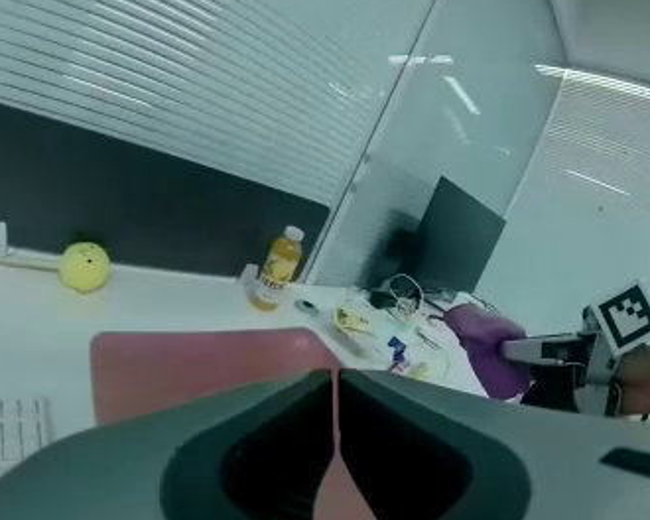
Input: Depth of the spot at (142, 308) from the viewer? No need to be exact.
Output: 0.48 m
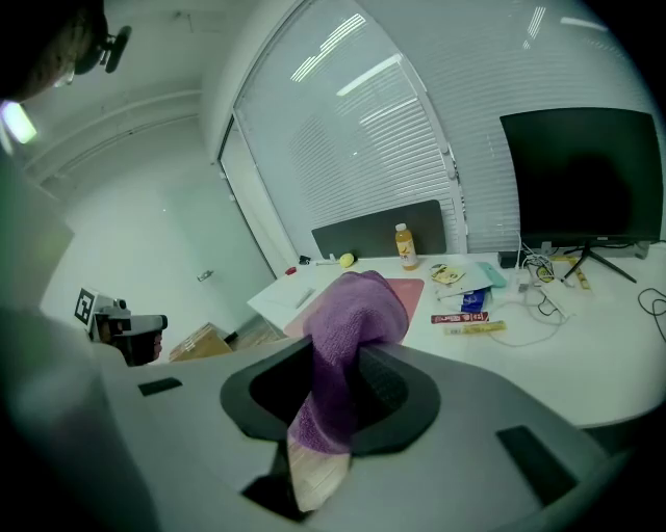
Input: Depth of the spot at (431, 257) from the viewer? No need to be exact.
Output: 0.63 m
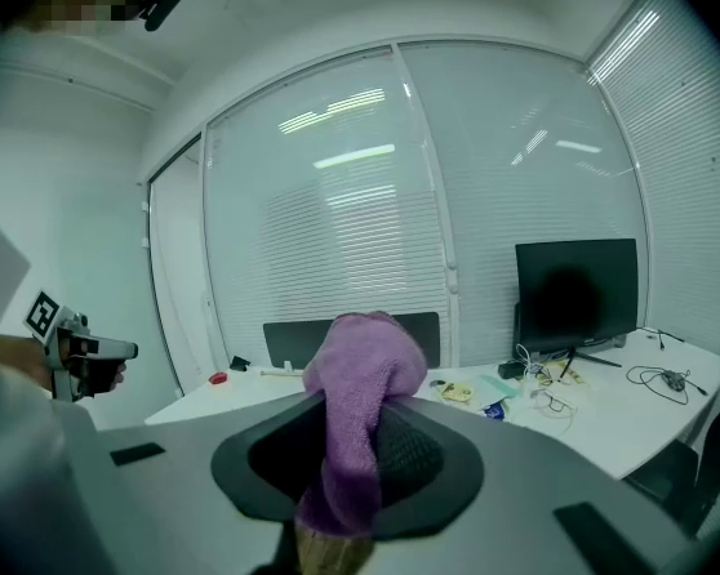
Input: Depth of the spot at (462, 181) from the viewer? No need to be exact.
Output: 0.66 m
